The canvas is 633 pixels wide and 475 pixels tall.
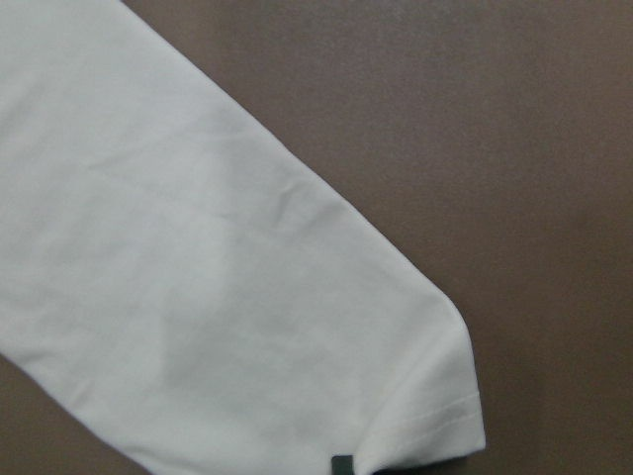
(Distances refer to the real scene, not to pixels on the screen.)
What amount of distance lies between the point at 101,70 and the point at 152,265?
0.076 metres

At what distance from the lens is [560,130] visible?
160 mm

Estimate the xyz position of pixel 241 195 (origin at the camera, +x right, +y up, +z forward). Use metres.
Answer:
(-0.028, 0.015, 0.168)

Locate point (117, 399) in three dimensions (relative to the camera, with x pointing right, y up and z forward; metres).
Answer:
(-0.075, -0.061, 0.170)

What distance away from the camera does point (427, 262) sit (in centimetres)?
16.3

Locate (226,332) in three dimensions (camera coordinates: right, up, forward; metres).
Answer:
(-0.033, -0.035, 0.168)

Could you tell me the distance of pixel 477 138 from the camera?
16.2 centimetres

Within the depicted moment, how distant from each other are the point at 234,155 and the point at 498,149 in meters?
0.095

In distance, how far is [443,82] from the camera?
0.534 ft

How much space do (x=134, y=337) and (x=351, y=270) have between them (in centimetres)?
8.5

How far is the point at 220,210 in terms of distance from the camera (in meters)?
0.168

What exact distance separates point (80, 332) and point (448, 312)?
5.35 inches

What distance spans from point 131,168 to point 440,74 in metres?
0.118

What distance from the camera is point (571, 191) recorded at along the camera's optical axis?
0.160m

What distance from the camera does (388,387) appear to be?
163mm

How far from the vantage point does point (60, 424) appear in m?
0.172

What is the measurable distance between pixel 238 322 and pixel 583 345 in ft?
0.400

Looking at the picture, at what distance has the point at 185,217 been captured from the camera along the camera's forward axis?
0.554 ft
